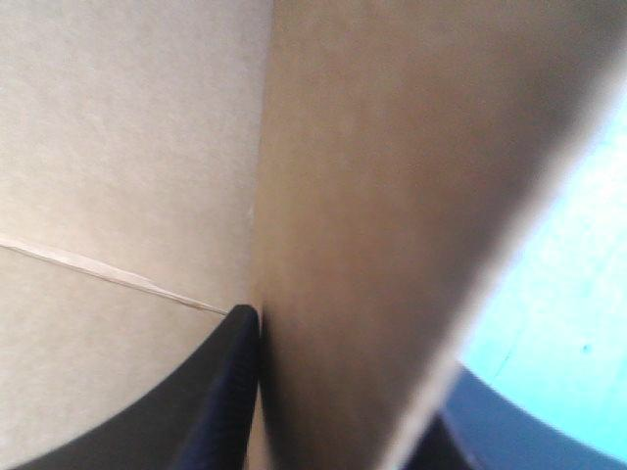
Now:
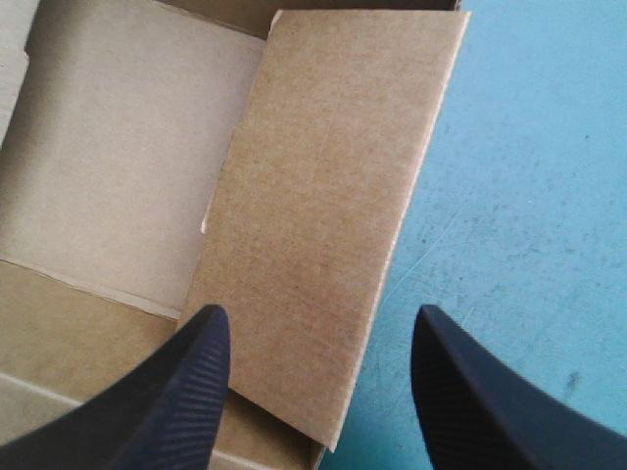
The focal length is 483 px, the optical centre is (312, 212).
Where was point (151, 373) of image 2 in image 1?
on the gripper
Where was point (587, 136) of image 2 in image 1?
out of view
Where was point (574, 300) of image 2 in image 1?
out of view
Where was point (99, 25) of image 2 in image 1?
out of view
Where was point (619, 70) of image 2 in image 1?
out of view
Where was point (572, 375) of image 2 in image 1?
out of view
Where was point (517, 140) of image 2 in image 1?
out of view
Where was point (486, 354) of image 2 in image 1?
on the gripper
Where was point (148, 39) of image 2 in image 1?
out of view
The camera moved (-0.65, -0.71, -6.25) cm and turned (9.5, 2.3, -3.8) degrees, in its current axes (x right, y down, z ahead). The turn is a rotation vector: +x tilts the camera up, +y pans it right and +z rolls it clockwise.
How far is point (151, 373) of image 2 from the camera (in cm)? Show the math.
Match in image 1: it moves with the camera, so can't triangulate
Estimated depth ≈ 8.6 cm
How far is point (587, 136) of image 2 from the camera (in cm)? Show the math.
Match in image 1: out of view, so can't triangulate
Estimated depth ≈ 29.5 cm
